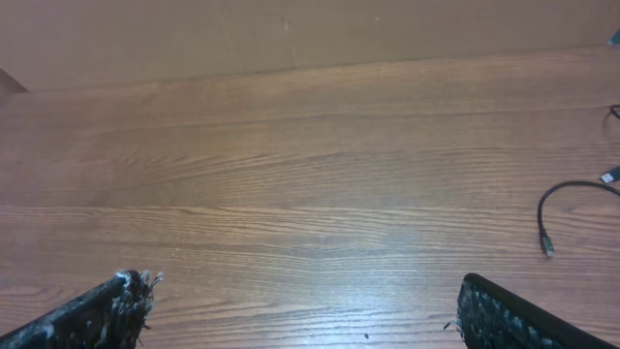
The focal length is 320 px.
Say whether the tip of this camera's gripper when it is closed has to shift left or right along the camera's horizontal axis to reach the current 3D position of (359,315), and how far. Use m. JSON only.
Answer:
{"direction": "right", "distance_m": 0.077}

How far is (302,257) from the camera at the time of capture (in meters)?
0.516

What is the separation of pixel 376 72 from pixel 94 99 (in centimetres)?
75.3

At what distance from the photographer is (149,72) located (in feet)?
2.701

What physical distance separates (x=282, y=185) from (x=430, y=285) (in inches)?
11.85

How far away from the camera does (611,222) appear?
1.519ft

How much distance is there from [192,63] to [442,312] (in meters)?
0.758

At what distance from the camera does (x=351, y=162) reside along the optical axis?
599 mm

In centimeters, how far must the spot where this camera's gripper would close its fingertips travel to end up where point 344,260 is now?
42.4

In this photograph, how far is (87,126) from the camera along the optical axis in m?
0.793

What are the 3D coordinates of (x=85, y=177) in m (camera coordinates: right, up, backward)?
(-0.495, -0.011, -0.697)

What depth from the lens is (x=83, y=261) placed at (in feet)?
1.911

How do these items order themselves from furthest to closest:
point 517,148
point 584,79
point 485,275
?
point 584,79, point 517,148, point 485,275

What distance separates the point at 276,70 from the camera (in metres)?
0.783

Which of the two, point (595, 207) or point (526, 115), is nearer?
point (595, 207)

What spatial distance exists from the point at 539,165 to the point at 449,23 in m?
0.332

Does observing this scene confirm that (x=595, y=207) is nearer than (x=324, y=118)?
Yes

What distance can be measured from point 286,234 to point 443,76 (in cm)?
47.6

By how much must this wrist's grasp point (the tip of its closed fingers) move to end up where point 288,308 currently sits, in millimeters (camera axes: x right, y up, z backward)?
(-29, -171, -382)

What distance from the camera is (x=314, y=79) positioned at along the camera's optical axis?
73.9 cm

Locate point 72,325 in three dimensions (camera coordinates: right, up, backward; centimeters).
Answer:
(-4.8, -3.1, -6.4)

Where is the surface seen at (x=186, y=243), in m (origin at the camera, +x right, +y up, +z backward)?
(-0.217, -0.127, -0.565)

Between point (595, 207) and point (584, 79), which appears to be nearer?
point (595, 207)

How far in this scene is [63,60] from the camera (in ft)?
2.691

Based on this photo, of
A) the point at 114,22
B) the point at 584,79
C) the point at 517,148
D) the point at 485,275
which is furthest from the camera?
the point at 114,22

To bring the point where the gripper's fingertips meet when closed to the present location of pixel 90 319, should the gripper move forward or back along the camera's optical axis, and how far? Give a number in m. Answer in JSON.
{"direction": "back", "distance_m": 0.027}

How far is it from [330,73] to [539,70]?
434mm
